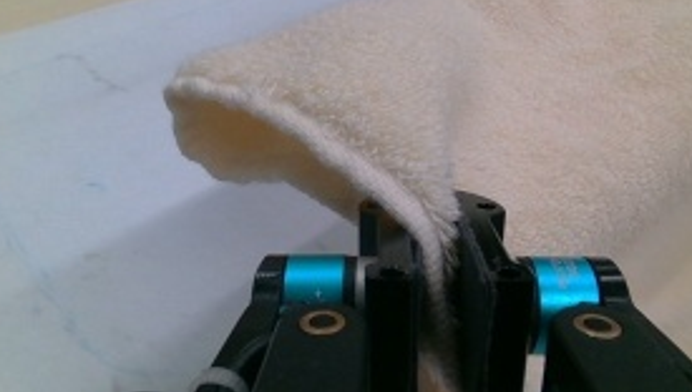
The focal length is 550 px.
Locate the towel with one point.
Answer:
(617, 71)

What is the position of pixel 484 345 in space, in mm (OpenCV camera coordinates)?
(21, 22, 79)

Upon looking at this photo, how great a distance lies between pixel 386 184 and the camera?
0.353ft

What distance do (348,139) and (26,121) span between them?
0.19 meters

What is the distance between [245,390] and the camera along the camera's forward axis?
0.220 feet

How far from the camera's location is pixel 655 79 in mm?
199

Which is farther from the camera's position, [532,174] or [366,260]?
[532,174]

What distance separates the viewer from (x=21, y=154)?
0.763ft

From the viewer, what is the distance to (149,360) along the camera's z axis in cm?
18.4

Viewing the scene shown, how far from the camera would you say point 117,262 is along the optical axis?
206mm

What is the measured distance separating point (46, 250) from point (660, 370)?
206 millimetres

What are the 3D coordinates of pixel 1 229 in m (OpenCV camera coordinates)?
(-0.128, 0.013, 0.209)

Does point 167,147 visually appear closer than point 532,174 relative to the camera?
No

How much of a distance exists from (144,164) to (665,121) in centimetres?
20.6

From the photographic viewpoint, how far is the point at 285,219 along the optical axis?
0.23 m

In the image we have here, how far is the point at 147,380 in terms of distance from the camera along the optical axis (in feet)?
0.59

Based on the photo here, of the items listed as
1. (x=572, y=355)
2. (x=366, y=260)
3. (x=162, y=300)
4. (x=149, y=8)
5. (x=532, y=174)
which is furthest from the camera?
(x=149, y=8)
